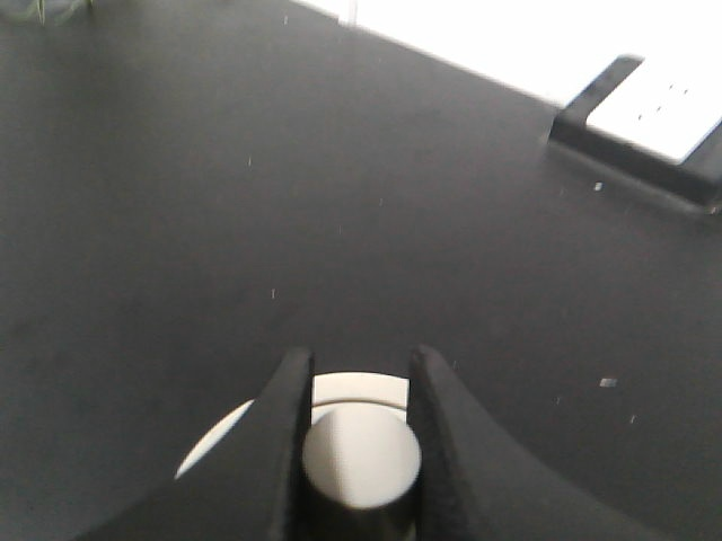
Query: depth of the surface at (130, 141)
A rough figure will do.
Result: 46 centimetres
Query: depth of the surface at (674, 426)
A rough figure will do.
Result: 26 centimetres
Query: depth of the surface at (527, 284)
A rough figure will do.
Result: 35 centimetres
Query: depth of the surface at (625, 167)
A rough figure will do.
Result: 47 centimetres
